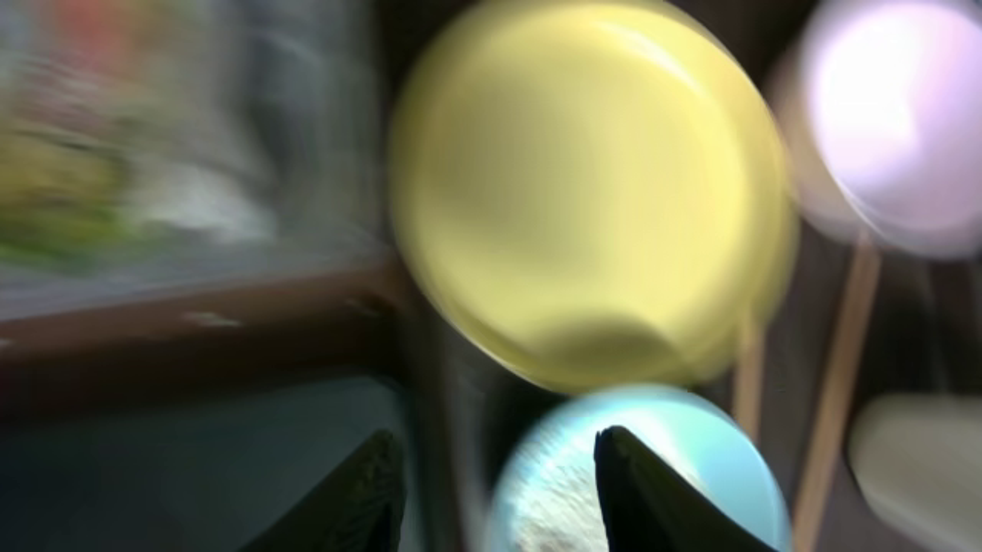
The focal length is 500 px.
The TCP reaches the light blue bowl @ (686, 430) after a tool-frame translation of 8 cm to the right, 8 cm down and 9 cm forward.
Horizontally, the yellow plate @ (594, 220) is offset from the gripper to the right.
